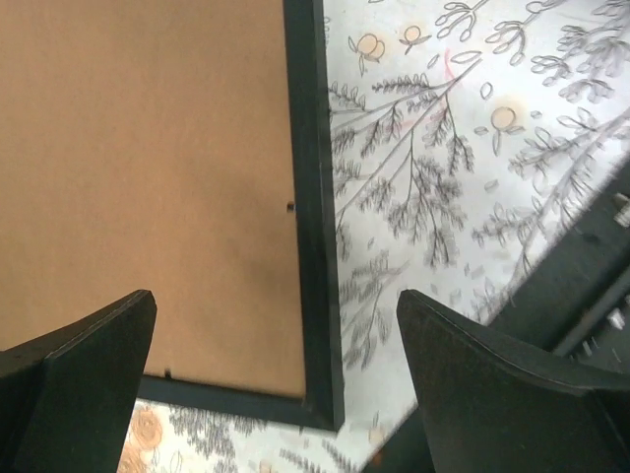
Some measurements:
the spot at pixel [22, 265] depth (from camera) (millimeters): 292
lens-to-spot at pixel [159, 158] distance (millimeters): 238
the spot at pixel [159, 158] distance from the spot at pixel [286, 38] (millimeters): 97
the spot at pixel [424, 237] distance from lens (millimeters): 198
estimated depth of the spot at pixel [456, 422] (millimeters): 104
